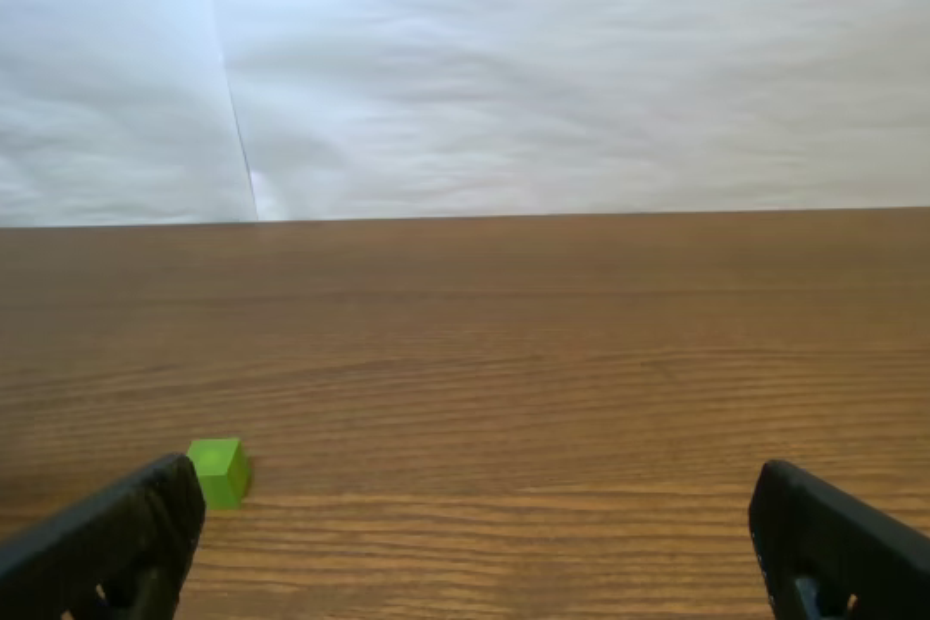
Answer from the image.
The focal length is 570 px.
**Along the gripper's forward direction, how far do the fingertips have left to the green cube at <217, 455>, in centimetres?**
15.6 cm.

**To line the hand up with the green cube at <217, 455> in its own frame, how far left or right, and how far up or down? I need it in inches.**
5.6 in to the left / 5.4 in down.

